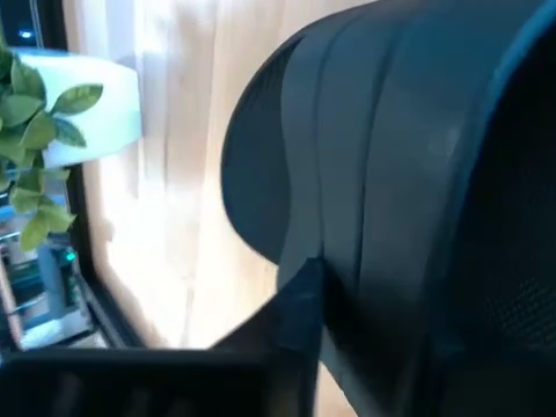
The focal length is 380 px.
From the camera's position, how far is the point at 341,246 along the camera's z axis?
0.305 ft

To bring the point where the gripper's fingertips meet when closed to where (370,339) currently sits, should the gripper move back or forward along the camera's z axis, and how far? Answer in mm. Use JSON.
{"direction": "back", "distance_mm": 29}

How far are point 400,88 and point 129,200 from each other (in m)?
0.30

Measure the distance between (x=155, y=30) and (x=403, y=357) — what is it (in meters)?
0.23

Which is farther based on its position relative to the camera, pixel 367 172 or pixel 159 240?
pixel 159 240

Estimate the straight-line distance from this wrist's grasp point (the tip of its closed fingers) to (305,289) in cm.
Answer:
2.8

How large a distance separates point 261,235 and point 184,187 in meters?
0.13

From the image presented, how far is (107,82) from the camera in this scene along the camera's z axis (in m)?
0.24

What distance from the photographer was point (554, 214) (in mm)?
91

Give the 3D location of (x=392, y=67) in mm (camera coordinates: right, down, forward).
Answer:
(23, -28, 74)

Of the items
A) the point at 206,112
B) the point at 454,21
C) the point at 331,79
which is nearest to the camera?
the point at 454,21

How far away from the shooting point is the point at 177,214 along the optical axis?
26.9 cm

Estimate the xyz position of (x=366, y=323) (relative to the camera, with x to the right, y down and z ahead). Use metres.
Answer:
(0.020, 0.026, 0.082)

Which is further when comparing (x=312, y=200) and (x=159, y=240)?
(x=159, y=240)

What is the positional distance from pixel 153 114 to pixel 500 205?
226 mm

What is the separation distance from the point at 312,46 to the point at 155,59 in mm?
170

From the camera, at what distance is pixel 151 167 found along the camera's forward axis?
0.28 meters

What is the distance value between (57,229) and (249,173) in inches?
6.35

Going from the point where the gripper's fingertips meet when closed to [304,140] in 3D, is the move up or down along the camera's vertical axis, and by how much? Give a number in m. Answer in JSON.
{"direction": "up", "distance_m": 0.038}

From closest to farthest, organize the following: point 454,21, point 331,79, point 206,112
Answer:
point 454,21, point 331,79, point 206,112

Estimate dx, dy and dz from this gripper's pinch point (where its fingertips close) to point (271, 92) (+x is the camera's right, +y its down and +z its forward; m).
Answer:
(-0.019, -0.057, 0.009)

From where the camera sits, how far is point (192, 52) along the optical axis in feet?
0.68

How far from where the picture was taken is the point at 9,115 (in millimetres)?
186

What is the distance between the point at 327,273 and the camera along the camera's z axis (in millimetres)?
100

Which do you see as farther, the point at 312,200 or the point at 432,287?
the point at 312,200

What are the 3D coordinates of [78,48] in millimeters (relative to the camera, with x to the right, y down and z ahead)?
(-170, -137, 329)

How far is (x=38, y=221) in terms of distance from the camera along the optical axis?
224mm
